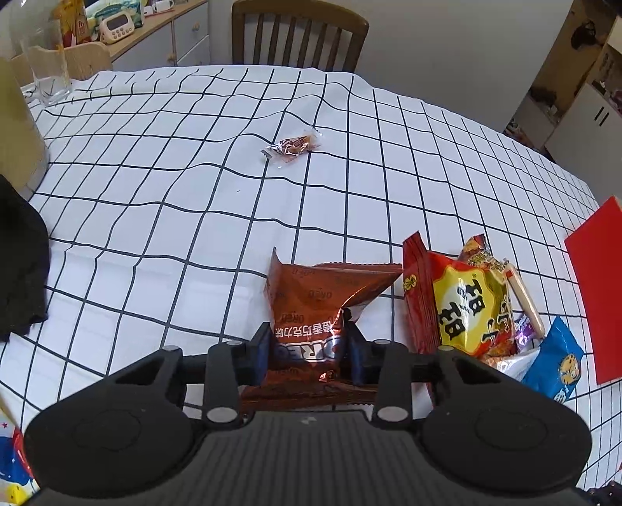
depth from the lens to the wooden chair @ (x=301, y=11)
25.8 inches

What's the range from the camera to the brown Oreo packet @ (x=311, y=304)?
5.3 inches

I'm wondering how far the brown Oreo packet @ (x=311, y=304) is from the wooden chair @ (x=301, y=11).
37.1 inches

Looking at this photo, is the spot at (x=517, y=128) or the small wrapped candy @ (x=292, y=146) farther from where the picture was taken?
The spot at (x=517, y=128)

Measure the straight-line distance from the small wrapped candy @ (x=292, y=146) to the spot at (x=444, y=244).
6.4 inches

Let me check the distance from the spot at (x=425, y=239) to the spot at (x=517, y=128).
108.4 inches

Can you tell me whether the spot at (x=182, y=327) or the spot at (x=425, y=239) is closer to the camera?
The spot at (x=182, y=327)

